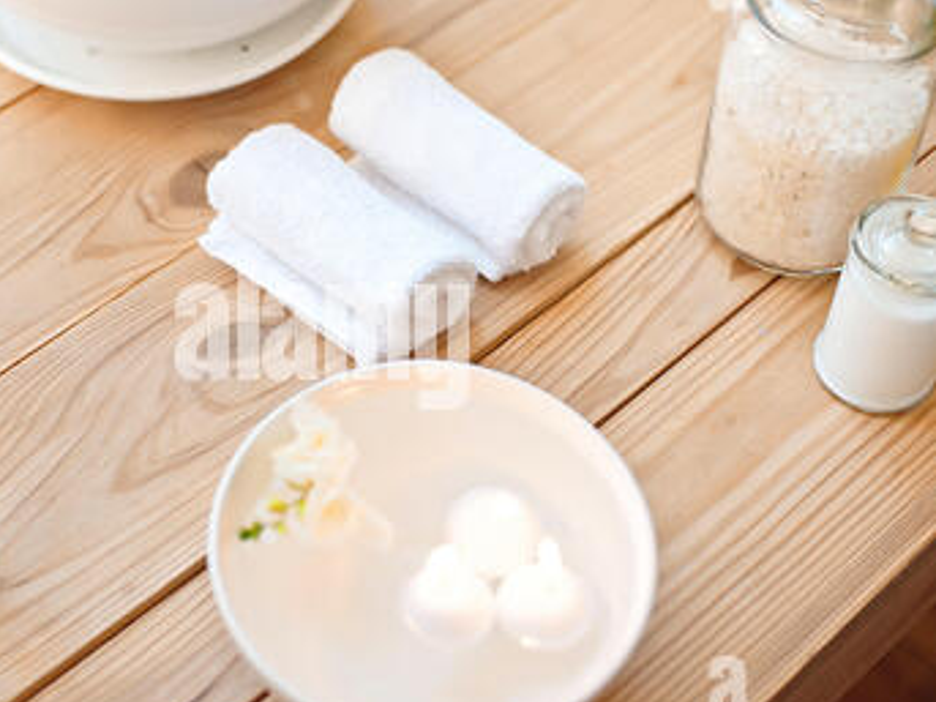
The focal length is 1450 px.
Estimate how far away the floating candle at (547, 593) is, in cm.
73.2
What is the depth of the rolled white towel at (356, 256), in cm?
88.8
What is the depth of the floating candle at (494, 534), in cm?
75.9
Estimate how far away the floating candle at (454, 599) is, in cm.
74.0
